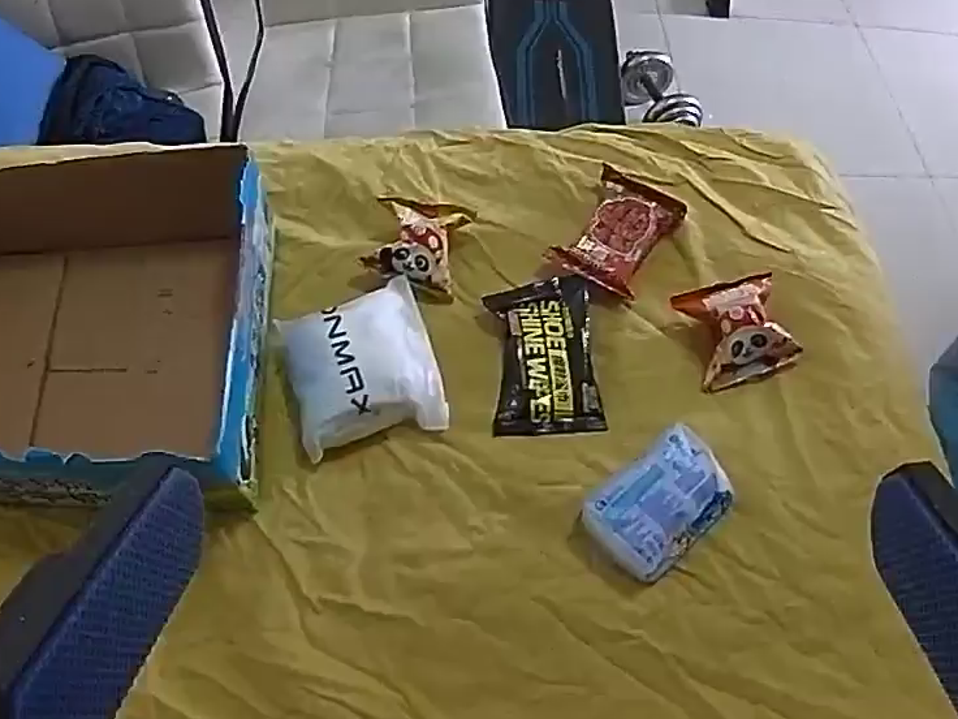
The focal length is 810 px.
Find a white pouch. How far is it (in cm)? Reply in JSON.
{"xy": [358, 361], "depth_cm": 56.3}
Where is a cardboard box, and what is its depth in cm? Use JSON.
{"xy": [61, 326], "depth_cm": 60.8}
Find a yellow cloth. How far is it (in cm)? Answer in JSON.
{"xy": [409, 672], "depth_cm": 47.7}
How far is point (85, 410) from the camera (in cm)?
56.4
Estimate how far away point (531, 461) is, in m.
0.57
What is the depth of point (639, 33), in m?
2.06
